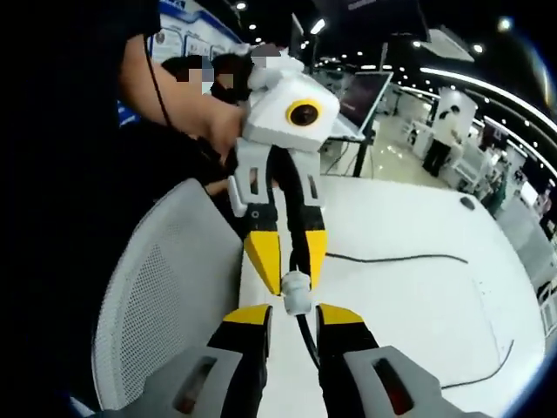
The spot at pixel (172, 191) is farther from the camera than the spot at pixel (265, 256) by 0.112 metres.
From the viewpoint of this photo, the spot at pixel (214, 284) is 0.275 metres away.
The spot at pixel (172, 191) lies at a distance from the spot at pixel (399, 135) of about 4.863 metres.
